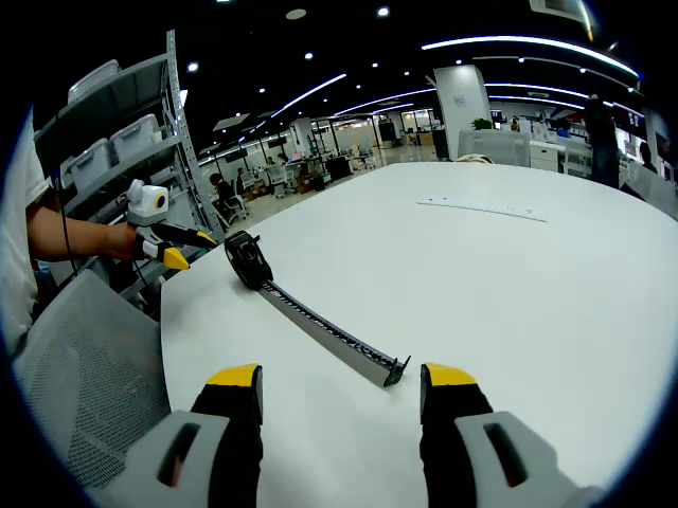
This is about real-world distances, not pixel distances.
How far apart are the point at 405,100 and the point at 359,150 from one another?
201.9cm

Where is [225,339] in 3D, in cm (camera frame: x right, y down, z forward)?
(-14.8, 9.8, 24.2)

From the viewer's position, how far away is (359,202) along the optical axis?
577mm

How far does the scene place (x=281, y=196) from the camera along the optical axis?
497.2 centimetres

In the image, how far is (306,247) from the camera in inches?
16.29

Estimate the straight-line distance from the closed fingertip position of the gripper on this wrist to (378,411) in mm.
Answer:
54

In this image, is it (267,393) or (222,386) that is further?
(267,393)

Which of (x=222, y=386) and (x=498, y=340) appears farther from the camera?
(x=498, y=340)

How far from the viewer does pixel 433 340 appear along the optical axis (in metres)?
0.178

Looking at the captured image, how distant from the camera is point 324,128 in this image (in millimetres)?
5149

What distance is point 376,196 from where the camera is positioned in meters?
0.598

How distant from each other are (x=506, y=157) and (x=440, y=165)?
39.4 cm

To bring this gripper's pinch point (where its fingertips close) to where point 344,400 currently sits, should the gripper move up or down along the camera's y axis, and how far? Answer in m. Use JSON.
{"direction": "down", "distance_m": 0.047}

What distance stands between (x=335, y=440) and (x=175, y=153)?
1.594m

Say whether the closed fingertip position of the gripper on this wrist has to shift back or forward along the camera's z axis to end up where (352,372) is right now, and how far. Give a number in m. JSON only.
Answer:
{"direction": "forward", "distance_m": 0.048}

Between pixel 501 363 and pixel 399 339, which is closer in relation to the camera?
pixel 501 363

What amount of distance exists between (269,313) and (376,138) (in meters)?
5.764

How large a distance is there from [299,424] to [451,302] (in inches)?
7.23

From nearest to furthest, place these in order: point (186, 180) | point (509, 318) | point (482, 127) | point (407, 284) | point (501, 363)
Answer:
point (501, 363), point (509, 318), point (407, 284), point (186, 180), point (482, 127)

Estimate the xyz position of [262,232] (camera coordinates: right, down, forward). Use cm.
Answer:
(-21.7, -7.8, 57.3)

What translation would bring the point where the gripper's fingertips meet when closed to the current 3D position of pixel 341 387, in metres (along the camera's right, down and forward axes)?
(-0.005, 0.041, 0.036)

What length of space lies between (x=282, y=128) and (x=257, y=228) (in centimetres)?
598.1

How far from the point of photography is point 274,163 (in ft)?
17.435

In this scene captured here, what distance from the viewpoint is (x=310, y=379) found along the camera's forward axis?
175 millimetres

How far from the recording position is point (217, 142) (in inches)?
187.57

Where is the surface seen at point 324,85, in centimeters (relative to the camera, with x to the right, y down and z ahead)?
(-42.1, -410.9, 402.9)

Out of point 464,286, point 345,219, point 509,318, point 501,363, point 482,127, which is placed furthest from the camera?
point 482,127
